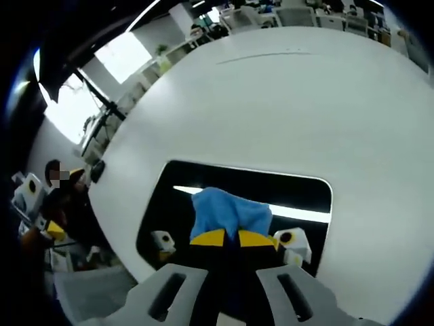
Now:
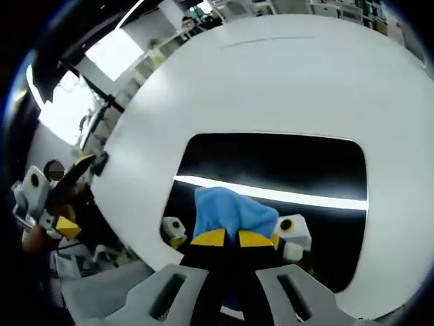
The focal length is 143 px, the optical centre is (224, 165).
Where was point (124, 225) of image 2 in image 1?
[114, 235]
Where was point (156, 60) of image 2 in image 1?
[163, 66]
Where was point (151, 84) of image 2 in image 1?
[153, 94]
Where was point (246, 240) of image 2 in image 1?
on the gripper
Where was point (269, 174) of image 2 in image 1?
hidden
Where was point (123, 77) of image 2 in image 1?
[130, 80]
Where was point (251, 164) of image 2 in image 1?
hidden
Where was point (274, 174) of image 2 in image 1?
hidden
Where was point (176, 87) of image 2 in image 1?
[171, 103]
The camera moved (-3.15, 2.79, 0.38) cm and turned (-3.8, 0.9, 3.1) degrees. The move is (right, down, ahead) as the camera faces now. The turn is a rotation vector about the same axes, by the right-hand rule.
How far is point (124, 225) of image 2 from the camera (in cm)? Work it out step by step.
Match in image 1: (114, 235)
Lens distortion: too large to triangulate
Depth: about 21.1 cm
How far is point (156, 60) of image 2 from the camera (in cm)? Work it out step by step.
Match in image 1: (163, 66)
Lens distortion: too large to triangulate
Depth: about 295.6 cm
